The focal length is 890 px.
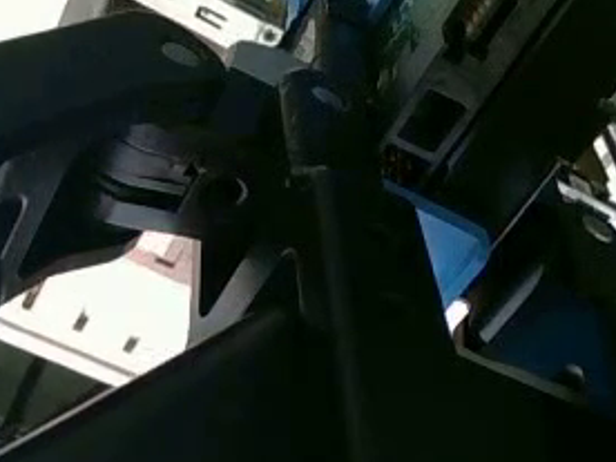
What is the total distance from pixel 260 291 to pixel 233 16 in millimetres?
246

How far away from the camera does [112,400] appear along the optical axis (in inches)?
2.95

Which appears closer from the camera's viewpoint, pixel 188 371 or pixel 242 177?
pixel 188 371

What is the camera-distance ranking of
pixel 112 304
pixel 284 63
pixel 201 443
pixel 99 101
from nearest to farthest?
pixel 201 443
pixel 99 101
pixel 284 63
pixel 112 304

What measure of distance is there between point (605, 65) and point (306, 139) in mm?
43

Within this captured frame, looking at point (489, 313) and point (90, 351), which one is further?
point (90, 351)

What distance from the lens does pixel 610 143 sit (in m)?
0.476

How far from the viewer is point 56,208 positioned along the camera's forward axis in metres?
0.106

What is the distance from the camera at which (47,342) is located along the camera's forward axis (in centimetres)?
68.6

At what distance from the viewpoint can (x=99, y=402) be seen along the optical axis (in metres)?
0.075

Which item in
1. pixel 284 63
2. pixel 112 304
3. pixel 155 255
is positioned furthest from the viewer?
pixel 112 304

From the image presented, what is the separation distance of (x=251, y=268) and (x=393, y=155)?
0.110 ft

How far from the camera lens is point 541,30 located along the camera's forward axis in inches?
4.58

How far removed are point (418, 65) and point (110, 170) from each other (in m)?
0.046

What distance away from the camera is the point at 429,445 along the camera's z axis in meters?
0.075

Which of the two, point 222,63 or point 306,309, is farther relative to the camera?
point 222,63

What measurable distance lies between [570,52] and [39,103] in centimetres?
6.9

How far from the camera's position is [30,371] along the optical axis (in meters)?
1.746

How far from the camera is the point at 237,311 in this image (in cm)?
10.4

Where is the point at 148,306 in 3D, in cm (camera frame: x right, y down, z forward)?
(-11.5, 5.3, 65.8)

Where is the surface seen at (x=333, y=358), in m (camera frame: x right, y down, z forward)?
(0.002, 0.011, 0.080)

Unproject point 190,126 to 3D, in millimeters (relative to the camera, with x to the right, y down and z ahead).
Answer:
(-15, -14, 114)
